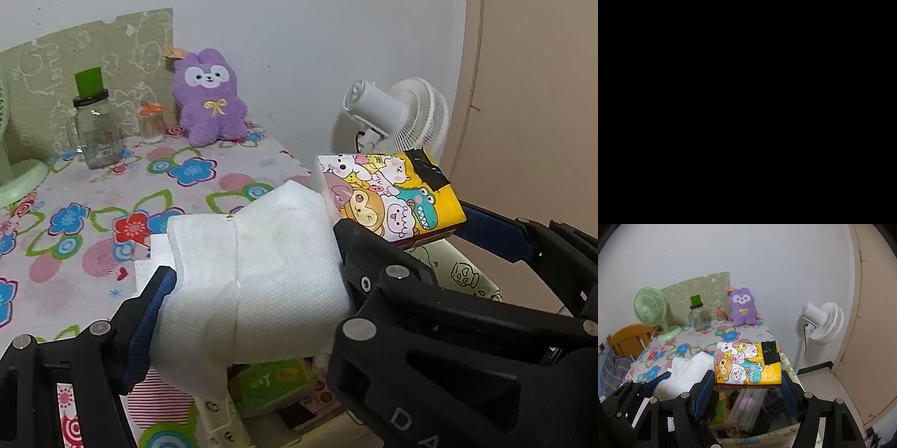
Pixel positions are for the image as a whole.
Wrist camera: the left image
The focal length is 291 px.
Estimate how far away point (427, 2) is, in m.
0.702
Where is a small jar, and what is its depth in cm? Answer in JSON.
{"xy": [152, 123], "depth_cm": 55.0}
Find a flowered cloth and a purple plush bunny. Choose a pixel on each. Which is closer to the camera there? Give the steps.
Flowered cloth: pixel (34, 243), depth: about 32.1 cm
Purple plush bunny: pixel (209, 106), depth: about 53.0 cm
Comparison: 32.1 < 53.0
Closer to the camera: flowered cloth
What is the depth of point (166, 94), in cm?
61.1
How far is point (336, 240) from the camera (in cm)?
10.9
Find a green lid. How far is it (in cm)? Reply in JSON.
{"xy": [89, 81], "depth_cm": 42.0}
